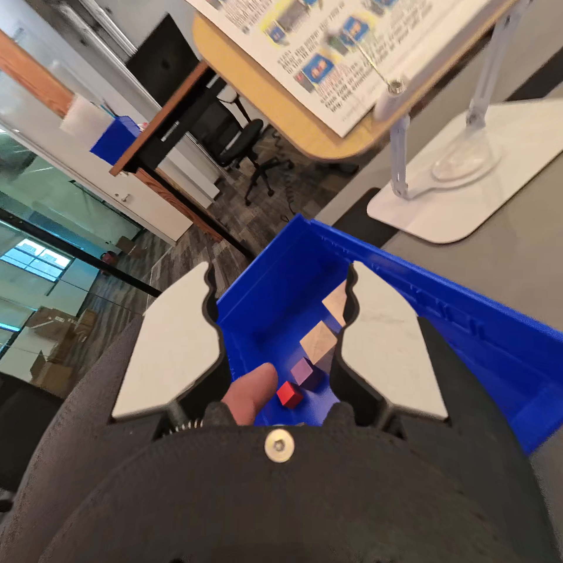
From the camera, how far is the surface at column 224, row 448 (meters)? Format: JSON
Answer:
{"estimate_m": 0.048}
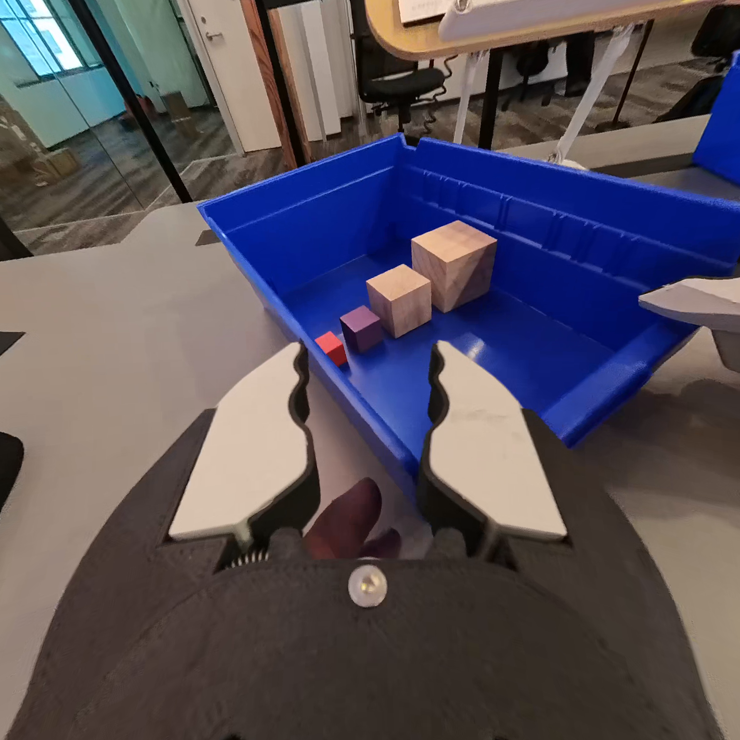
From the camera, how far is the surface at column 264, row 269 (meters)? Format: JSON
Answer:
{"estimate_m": 0.302}
